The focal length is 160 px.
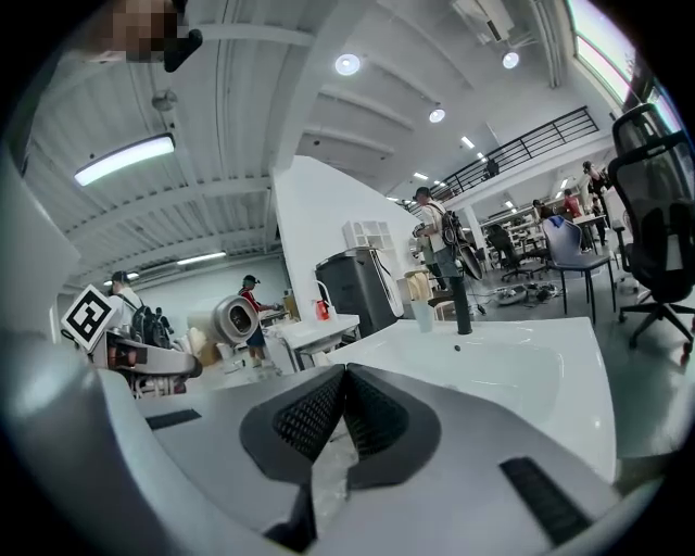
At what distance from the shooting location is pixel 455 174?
15.109 ft

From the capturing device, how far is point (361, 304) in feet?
4.700

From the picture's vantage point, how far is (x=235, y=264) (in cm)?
368.6

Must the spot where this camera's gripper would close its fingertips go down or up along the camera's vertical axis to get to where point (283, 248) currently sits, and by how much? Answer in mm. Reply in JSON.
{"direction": "up", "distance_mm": 418}

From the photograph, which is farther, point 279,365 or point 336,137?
point 336,137

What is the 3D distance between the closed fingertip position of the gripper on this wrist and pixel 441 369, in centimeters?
46.2

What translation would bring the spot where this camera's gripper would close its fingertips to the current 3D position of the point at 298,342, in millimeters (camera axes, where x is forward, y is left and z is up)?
(767, 278, -290)

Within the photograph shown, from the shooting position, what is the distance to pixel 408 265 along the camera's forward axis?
359.8 centimetres

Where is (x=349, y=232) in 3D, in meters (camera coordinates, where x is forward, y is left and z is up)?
(2.885, -0.010, 0.886)

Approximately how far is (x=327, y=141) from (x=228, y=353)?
6976mm

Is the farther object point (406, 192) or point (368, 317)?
point (406, 192)

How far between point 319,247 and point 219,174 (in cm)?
180.1

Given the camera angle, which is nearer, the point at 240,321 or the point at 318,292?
the point at 240,321

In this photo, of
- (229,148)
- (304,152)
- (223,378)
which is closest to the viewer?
(229,148)

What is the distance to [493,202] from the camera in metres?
4.303

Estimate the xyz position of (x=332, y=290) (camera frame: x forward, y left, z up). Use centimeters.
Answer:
(160.8, 15.5, -8.5)

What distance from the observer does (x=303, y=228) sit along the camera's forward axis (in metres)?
1.764

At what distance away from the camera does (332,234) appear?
280.6cm

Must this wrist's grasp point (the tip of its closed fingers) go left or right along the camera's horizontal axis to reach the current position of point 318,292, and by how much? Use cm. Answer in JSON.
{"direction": "left", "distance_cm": 31.2}

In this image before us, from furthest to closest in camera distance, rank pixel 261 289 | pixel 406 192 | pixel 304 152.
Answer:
pixel 406 192, pixel 304 152, pixel 261 289

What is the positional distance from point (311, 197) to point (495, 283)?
154.95 inches

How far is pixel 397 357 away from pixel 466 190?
632.9 centimetres

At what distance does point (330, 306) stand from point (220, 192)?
2.137m

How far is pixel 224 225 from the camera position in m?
2.749

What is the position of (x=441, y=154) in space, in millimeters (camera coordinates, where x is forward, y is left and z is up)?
(5054, -3709, 5090)

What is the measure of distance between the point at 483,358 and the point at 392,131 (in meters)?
7.253

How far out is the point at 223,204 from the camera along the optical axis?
2187 millimetres
